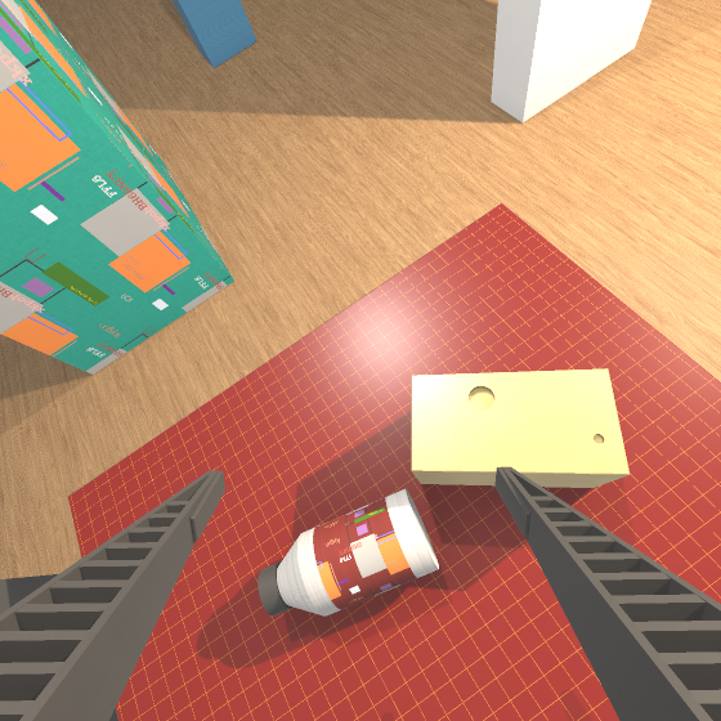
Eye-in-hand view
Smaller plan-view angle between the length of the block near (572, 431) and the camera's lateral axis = 3°
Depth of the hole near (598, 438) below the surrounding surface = 0.3 centimeters
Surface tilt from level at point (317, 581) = 14°
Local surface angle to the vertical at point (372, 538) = 82°
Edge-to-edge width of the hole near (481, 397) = 1.6 centimeters
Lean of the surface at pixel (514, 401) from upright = 90°
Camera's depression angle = 63°
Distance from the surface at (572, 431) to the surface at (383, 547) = 13.4 centimeters
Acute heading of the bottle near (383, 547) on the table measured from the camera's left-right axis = 21°
